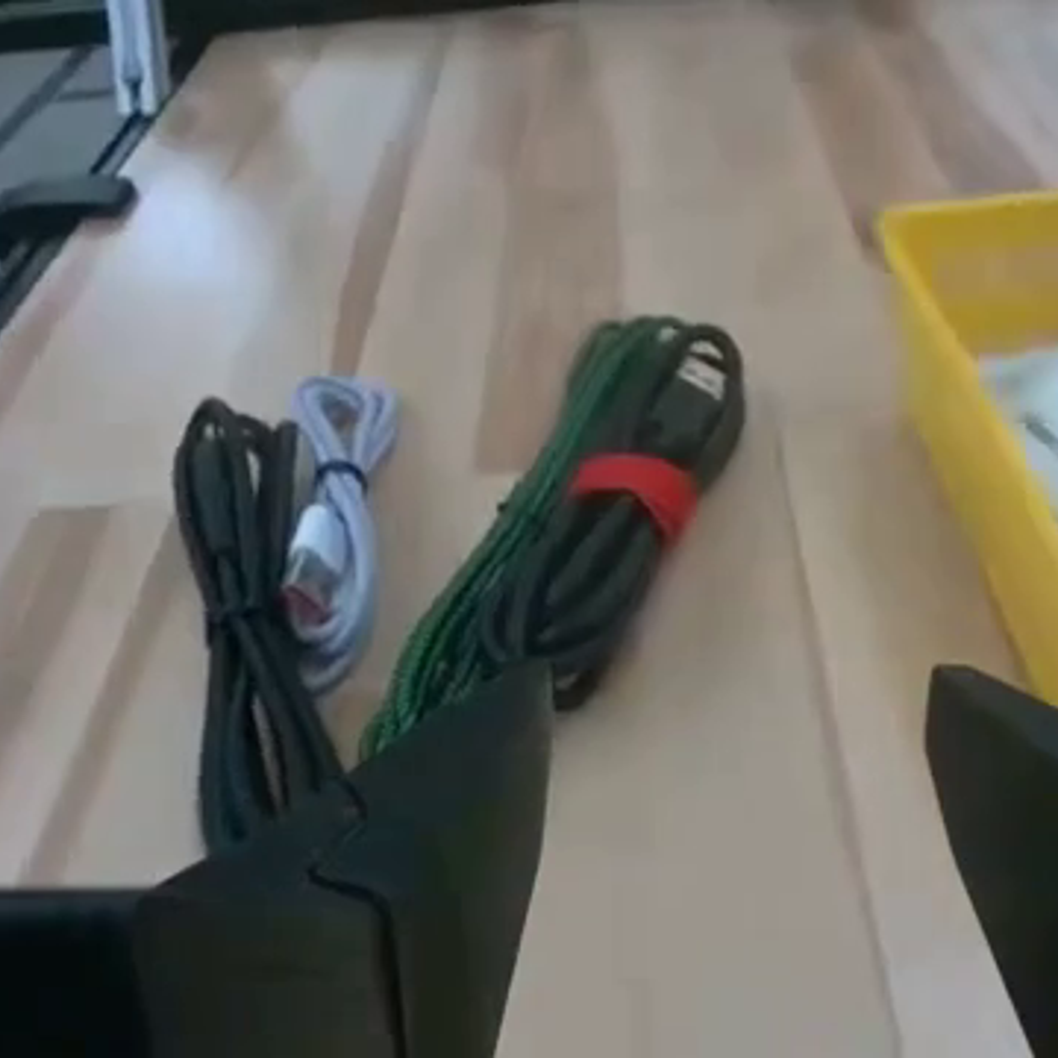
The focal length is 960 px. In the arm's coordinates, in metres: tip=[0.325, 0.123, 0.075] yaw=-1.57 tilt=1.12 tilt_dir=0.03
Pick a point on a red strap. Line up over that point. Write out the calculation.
Red strap: pixel (621, 471)
Going straight down, the gripper lands at: (737, 988)
Error right in the picture ≈ -0.023 m
Error up in the picture ≈ 0.118 m
Picture right, in the arm's axes = (cos(yaw), sin(yaw)) = (cos(-1.57), sin(-1.57)) = (0.001, -1.000)
Picture up, in the arm's axes = (-sin(yaw), cos(yaw)) = (1.000, 0.001)
Move = error right × picture right + error up × picture up = -0.023 × (0.001, -1.000) + 0.118 × (1.000, 0.001) = (0.118, 0.023) m
New position = tip + move = (0.325, 0.123) + (0.118, 0.023) = (0.443, 0.146) m
Length of the move = √(0.118² + 0.023²) = 0.120 m
Lined up to begin with (within 0.02 m)? 0.120 ≥ 0.02, so no
